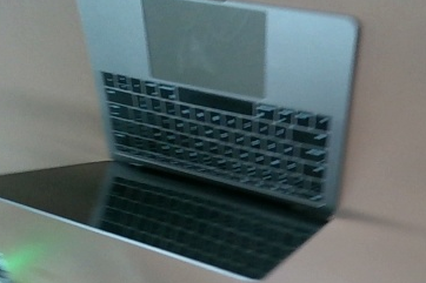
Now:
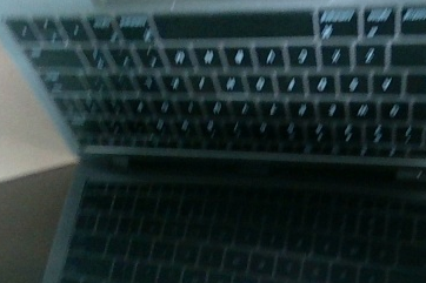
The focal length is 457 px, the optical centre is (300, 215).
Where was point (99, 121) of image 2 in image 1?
[133, 137]
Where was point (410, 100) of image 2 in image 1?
[301, 161]
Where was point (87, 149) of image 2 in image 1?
[120, 153]
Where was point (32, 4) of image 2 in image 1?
[119, 67]
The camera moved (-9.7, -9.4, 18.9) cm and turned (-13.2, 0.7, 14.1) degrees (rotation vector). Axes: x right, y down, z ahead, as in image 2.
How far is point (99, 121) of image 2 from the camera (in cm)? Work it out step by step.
In image 1: (133, 137)
Lens distortion: small
Without the rotation = (133, 137) rotated by (13.2, -0.7, -14.1) degrees = (88, 71)
Shift in y = 71 - 121 = -50 px
Pixels from centre = 71 - 215 = -144 px
Depth = (focal length * move down - pixels from centre * move ahead) / shift = (457 * (-9.4) - (-144) * 18.9) / (-50) = (-4295.8 - (-2721.6)) / (-50) = -1574.2 / (-50) = 31.5 cm
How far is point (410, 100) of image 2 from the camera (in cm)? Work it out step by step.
In image 1: (301, 161)
Lens distortion: small
Without the rotation = (301, 161) rotated by (13.2, -0.7, -14.1) degrees = (268, 53)
Shift in x = 268 - 410 = -142 px
Pixels from centre = 268 - 300 = -32 px
Depth = (focal length * move right - pixels from centre * move ahead) / shift = (457 * (-9.7) - (-32) * 18.9) / (-142) = (-4432.9 - (-604.8)) / (-142) = -3828.1 / (-142) = 27.0 cm
